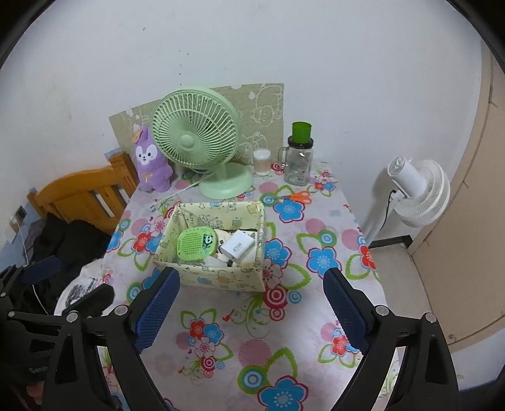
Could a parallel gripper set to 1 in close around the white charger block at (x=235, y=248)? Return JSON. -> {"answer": false}
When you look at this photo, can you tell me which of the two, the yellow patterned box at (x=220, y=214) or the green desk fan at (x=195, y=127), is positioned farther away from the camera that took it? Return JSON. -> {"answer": "yellow patterned box"}
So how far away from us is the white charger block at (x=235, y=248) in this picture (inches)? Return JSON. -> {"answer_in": 15.0}
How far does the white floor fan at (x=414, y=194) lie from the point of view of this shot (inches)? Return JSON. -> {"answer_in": 21.4}
